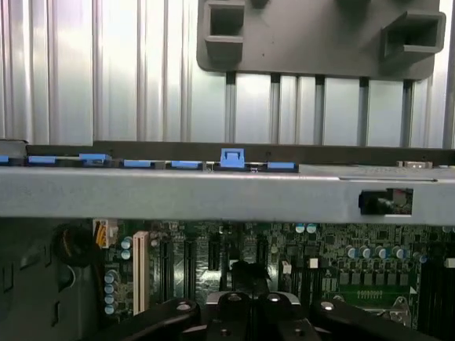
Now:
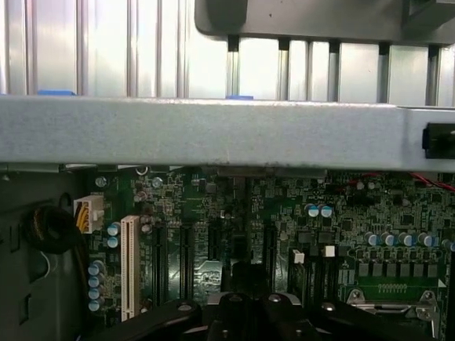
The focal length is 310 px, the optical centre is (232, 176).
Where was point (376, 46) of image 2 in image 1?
[357, 80]
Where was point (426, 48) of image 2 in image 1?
[401, 83]
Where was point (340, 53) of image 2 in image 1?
[325, 86]
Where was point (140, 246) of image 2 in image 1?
[149, 258]
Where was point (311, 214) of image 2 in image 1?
[297, 230]
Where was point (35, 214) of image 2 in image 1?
[64, 235]
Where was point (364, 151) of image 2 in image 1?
[317, 210]
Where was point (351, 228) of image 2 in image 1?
[334, 242]
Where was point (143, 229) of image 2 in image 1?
[152, 243]
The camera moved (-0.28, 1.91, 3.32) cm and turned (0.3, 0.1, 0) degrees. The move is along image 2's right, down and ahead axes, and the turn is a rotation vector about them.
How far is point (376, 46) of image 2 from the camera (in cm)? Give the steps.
In image 1: (357, 80)
Lens distortion: small
Corrected for the turn = (357, 80) rotated by (-0.3, -0.1, 0) degrees = (356, 82)
Disparity in y = 82 - 46 = 36 px
Pixels from centre = 82 - 176 = -94 px
Depth = (focal length * move down - pixels from centre * move ahead) / disparity = (310 * 1.91 - (-94) * 3.32) / 36 = (592.1 - (-312.08)) / 36 = 904.18 / 36 = 25.1 cm
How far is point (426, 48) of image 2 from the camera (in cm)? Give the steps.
In image 1: (401, 83)
Lens distortion: small
Corrected for the turn = (401, 83) rotated by (-0.3, -0.1, 0) degrees = (400, 85)
Disparity in y = 85 - 48 = 37 px
Pixels from centre = 85 - 176 = -91 px
Depth = (focal length * move down - pixels from centre * move ahead) / disparity = (310 * 1.91 - (-91) * 3.32) / 37 = (592.1 - (-302.12)) / 37 = 894.22 / 37 = 24.2 cm
